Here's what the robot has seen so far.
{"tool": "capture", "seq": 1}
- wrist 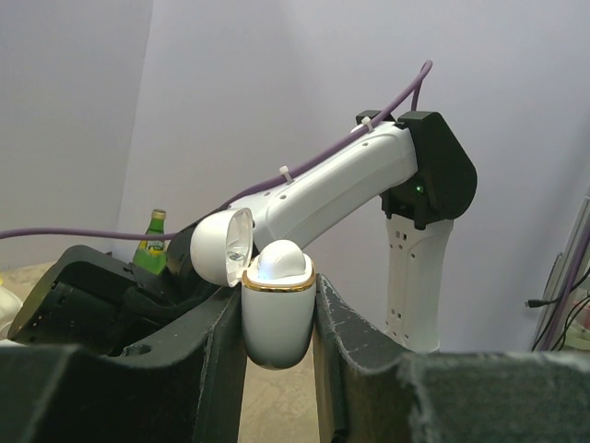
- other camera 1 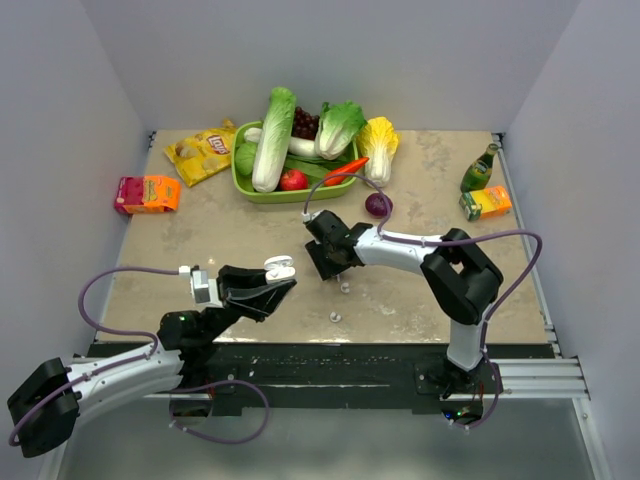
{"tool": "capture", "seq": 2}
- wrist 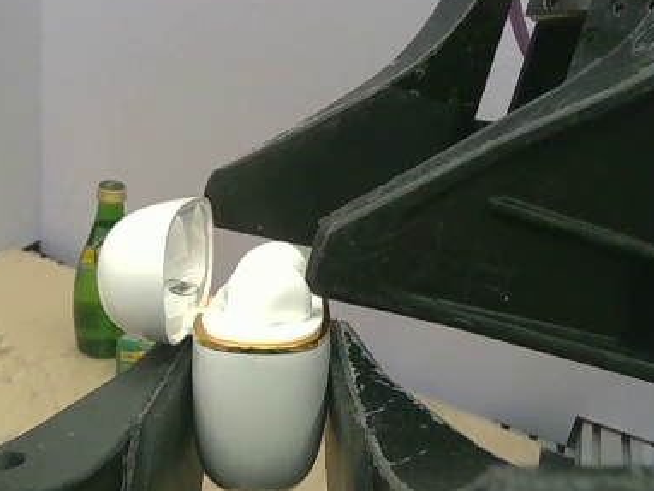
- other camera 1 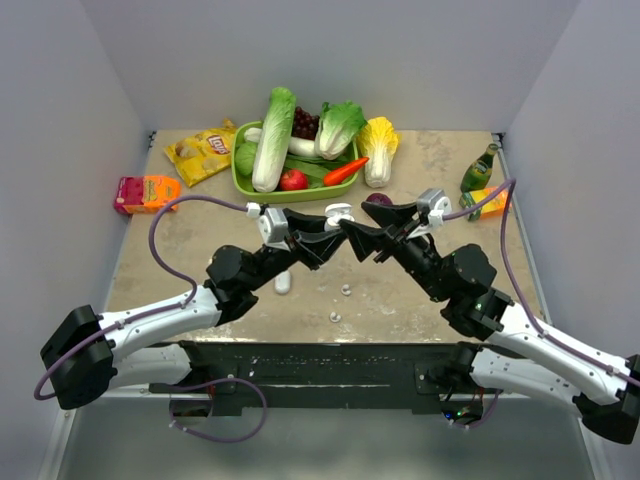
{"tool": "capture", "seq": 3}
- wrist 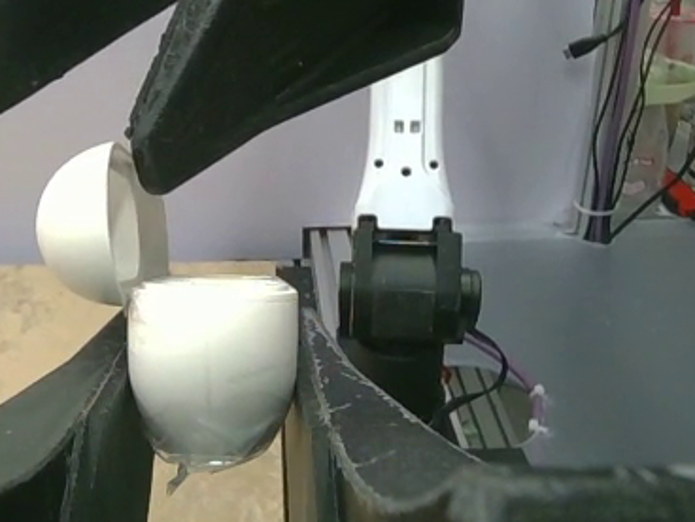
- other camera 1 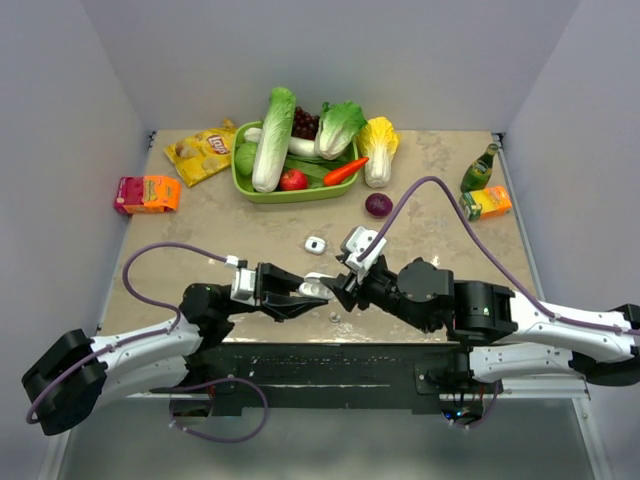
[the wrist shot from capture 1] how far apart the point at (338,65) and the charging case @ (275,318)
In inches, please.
30.0 inches
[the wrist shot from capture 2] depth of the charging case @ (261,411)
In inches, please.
4.0 inches
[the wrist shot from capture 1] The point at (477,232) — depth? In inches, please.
28.4 inches
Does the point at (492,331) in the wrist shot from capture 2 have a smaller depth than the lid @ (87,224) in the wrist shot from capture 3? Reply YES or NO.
NO
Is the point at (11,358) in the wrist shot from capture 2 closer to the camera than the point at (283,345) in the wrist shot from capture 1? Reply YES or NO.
NO
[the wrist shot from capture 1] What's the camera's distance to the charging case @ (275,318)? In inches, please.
4.0 inches
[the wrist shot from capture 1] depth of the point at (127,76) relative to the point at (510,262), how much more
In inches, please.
6.1 inches
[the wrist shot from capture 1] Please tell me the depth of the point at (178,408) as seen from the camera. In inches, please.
2.2 inches
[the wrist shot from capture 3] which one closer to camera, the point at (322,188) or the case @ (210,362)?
the case @ (210,362)
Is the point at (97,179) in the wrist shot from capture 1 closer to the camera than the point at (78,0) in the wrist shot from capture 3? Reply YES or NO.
NO
